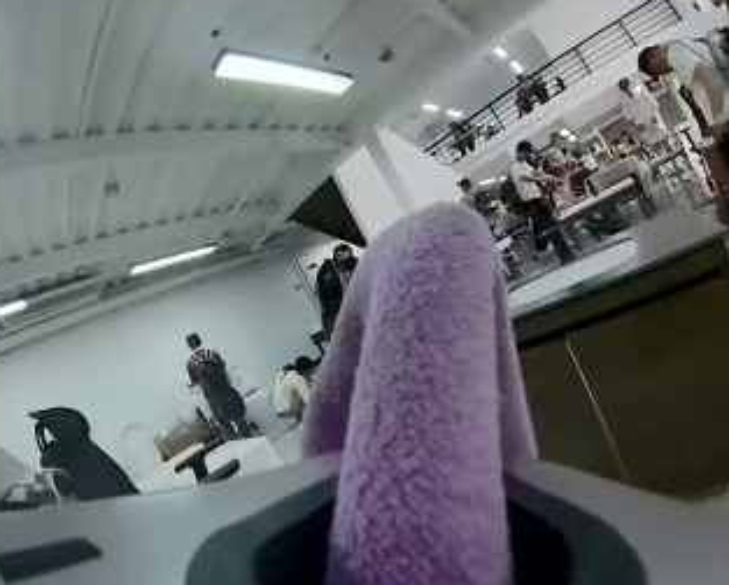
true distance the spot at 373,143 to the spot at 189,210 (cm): 242
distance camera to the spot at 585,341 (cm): 67
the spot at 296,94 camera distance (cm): 304
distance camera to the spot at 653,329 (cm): 57
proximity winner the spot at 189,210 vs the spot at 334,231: spot at 189,210
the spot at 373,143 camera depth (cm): 387
